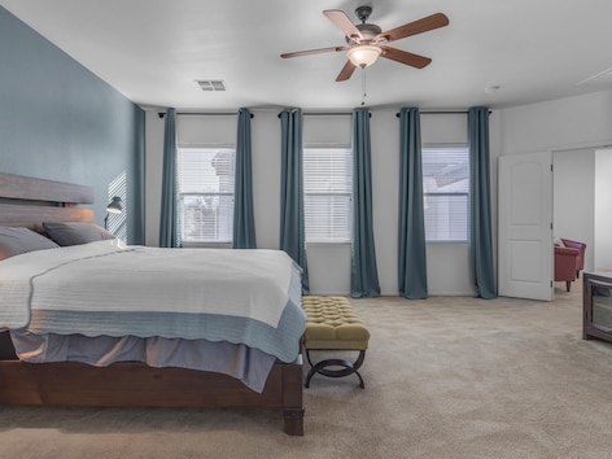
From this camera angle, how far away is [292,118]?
17.6ft

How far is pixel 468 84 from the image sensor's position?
14.8 feet

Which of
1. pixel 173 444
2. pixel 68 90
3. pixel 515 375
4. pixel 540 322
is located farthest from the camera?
pixel 540 322

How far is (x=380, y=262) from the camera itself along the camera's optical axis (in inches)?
219

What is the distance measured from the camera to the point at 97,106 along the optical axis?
13.2ft

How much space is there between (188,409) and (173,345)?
0.51 meters

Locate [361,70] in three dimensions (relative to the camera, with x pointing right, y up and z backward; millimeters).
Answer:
(571, 1671, -4029)

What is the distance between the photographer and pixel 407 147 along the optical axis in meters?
5.44

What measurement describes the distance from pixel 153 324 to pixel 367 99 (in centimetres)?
412

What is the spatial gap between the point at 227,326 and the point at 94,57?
3.11 metres

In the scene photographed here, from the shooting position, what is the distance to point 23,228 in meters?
2.60

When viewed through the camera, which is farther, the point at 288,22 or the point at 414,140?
the point at 414,140

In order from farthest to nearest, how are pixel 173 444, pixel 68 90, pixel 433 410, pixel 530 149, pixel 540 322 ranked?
pixel 530 149, pixel 540 322, pixel 68 90, pixel 433 410, pixel 173 444

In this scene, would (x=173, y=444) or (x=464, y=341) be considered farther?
(x=464, y=341)

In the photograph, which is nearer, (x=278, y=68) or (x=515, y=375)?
(x=515, y=375)

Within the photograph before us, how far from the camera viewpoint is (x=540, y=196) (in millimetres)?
5245

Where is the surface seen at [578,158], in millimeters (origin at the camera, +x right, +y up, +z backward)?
(5201, 1360, -7577)

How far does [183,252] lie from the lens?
3.25 m

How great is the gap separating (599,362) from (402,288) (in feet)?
8.44

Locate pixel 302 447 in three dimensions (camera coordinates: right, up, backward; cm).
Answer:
(-2, -104, -185)

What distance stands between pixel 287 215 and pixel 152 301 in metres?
3.50

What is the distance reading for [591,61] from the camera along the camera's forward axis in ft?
12.8

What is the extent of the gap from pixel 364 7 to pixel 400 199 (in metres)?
3.15
